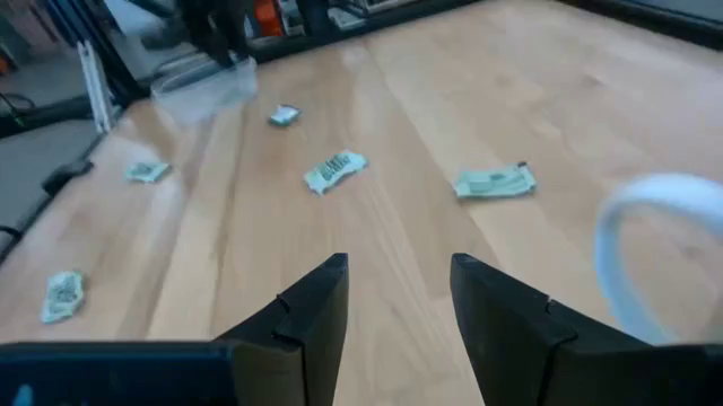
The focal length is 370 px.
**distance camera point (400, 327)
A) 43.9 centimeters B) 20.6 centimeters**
B)

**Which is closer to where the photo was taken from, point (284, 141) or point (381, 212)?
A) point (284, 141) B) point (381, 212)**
B)

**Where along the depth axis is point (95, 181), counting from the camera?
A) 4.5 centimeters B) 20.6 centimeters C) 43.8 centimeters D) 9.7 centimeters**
C)

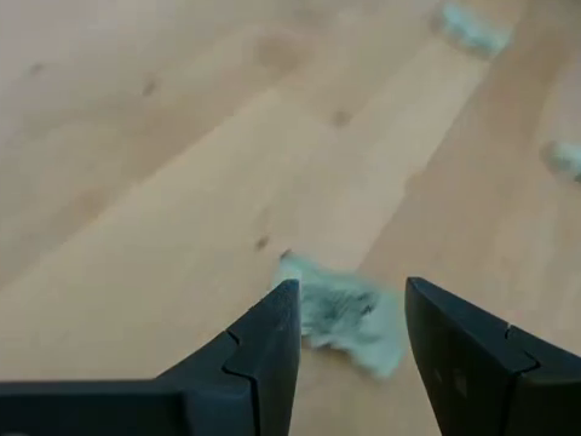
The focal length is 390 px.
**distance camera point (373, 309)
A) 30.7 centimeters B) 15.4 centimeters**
B)

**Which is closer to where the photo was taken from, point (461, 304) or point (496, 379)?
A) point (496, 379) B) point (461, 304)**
A)

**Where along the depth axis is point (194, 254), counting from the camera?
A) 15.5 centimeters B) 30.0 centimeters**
A)

